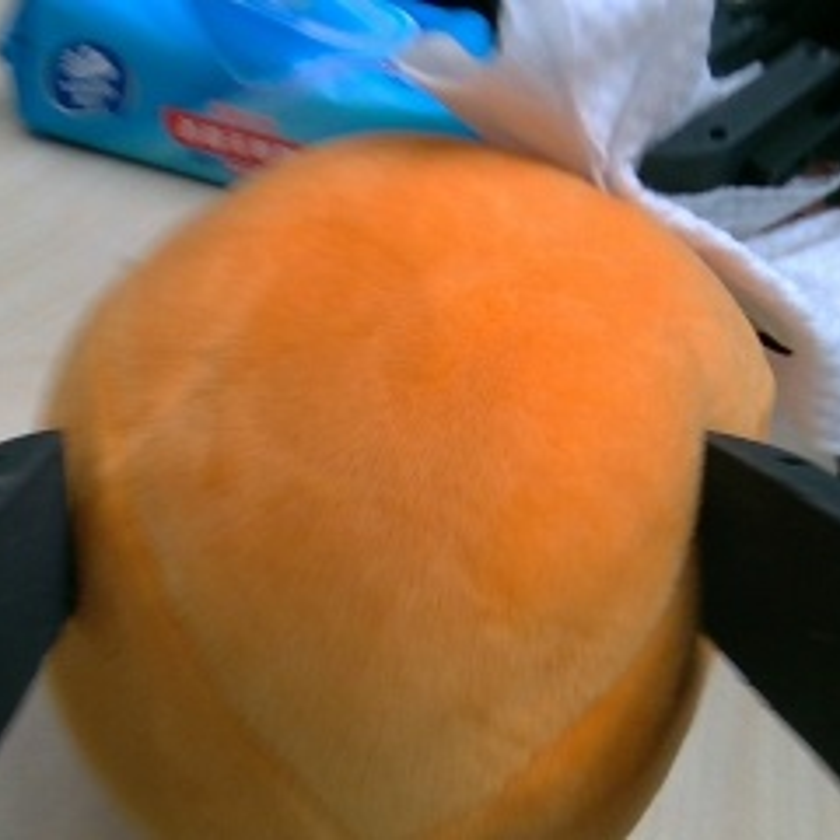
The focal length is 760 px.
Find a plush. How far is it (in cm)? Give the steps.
Pixel: (397, 383)
Opposite edges: (71, 488), (694, 488)
Apparent span = 694 - 71 = 623 px
Physical span ~ 7.2 cm
Depth = focal length * physical span / apparent span = 760 * 7.2 / 623 = 8.8 cm
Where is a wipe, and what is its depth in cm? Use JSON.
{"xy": [593, 82], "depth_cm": 11.0}
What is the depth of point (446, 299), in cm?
8.5
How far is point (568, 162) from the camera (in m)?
0.12
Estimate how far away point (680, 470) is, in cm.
8.6
